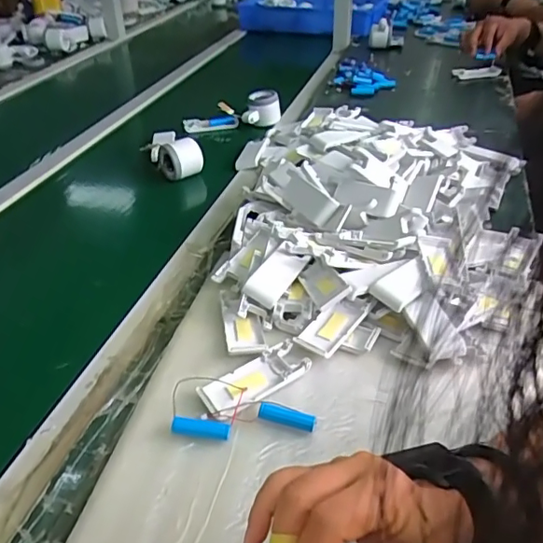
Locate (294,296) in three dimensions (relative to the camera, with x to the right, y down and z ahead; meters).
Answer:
(0.025, 0.027, 0.579)

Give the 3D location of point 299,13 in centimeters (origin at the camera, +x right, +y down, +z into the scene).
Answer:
(8.4, -75.8, 155.4)

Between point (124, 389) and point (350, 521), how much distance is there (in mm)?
299

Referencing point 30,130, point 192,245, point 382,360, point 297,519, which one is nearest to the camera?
point 297,519

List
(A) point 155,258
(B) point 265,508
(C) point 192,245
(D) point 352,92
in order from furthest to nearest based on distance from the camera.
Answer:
1. (D) point 352,92
2. (A) point 155,258
3. (C) point 192,245
4. (B) point 265,508

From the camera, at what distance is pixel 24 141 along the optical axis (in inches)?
57.01

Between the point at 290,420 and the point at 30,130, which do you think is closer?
the point at 290,420

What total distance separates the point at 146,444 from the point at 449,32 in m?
1.56

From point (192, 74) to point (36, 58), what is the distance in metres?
0.43

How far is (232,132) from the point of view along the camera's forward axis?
0.99 m

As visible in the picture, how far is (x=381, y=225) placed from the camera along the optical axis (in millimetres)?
642

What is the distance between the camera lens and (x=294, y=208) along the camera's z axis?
0.68 m

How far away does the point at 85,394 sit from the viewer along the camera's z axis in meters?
0.50

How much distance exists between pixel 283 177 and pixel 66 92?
1.06 metres

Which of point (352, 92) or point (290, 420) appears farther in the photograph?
point (352, 92)

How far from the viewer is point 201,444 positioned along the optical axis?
0.45m

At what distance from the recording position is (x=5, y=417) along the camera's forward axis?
20.45 inches

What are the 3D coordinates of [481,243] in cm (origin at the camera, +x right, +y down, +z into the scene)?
(26.3, -3.4, 66.0)

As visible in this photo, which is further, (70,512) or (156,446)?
(156,446)

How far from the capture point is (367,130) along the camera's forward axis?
2.911 ft

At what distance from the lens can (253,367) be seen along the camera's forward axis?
504mm

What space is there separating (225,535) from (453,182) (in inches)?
23.28

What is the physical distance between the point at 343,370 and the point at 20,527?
29.7 centimetres
